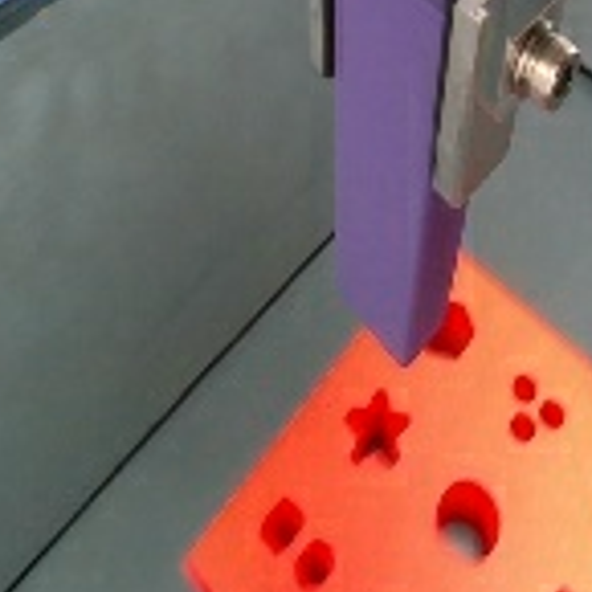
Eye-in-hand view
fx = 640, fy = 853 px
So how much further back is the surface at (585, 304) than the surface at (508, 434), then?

~8.9 cm

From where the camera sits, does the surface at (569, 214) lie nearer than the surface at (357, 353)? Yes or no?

no

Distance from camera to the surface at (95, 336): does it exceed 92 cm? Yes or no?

no

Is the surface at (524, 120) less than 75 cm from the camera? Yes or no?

yes

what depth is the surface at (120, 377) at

~43.9 cm

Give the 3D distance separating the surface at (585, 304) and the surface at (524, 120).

~15.1 cm

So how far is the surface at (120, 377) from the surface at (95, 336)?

~2.6 cm

